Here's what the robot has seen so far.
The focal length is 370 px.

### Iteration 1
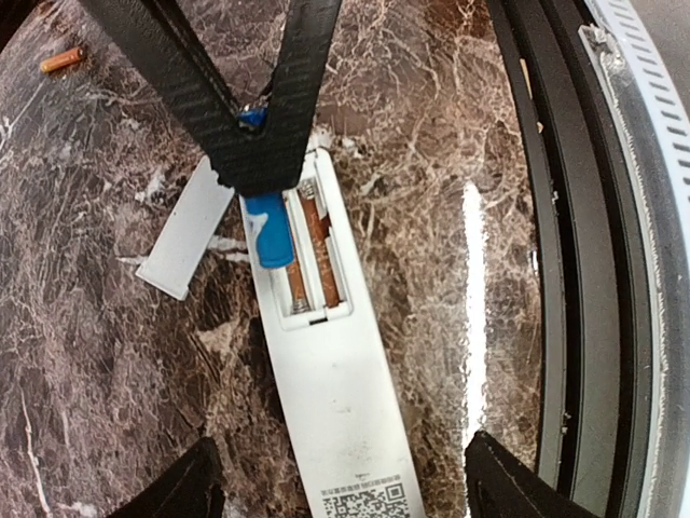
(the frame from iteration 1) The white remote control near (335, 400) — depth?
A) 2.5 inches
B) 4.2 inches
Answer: B) 4.2 inches
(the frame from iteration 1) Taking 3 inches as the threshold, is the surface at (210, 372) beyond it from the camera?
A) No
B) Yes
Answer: B) Yes

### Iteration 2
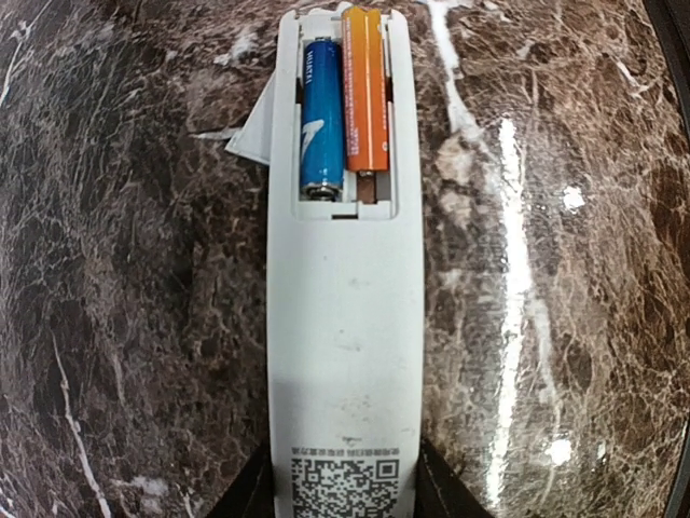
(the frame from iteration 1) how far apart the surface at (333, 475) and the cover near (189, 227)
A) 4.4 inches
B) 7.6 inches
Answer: A) 4.4 inches
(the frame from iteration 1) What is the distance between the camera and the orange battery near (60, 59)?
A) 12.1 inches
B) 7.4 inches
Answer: B) 7.4 inches
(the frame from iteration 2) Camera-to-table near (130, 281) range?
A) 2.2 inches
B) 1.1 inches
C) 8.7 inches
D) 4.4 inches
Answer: D) 4.4 inches
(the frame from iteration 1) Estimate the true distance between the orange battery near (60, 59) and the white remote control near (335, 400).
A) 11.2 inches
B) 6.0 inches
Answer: A) 11.2 inches
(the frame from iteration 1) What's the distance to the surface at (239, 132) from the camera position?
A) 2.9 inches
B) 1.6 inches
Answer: A) 2.9 inches
